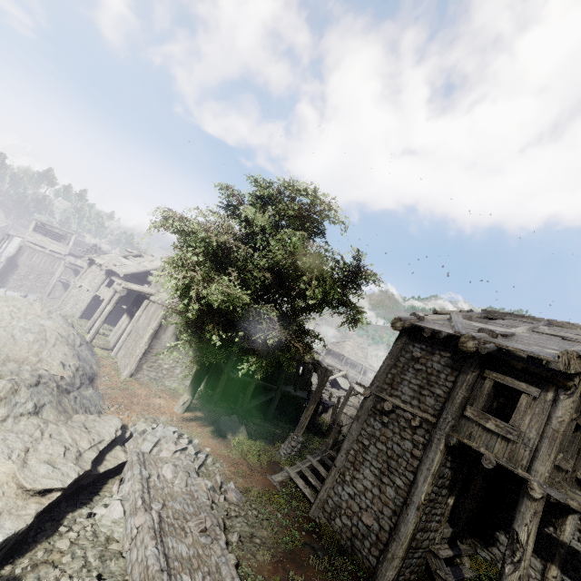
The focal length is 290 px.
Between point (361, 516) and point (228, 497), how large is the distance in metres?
4.22

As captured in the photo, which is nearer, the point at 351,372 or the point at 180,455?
the point at 180,455

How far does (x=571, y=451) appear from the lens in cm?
790

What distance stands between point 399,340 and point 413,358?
2.66 feet

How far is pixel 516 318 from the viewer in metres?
13.0

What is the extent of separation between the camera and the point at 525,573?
6.40 m

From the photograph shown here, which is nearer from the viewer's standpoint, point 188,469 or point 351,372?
point 188,469

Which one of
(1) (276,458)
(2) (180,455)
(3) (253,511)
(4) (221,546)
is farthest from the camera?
(1) (276,458)

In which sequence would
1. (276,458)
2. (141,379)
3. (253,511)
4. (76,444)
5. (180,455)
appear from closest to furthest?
(76,444), (253,511), (180,455), (276,458), (141,379)

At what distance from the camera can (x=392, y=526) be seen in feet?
27.3

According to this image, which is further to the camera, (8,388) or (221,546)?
(8,388)

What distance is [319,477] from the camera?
13.2 metres

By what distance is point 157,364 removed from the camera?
19.2m

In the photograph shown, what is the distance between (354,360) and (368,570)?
5442 cm

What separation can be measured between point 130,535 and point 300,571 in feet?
14.4

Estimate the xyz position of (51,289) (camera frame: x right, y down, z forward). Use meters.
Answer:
(-31.52, -0.18, 38.28)

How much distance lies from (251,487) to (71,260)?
4247 cm

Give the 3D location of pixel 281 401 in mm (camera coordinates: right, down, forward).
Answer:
(-751, 9684, 25297)

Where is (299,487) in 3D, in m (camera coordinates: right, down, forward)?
(0.34, 7.83, 11.52)

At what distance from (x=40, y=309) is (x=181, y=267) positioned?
1545cm

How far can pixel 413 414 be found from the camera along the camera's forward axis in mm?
9500

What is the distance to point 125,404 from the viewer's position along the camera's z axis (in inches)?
559

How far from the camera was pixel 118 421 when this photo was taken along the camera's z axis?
10828mm
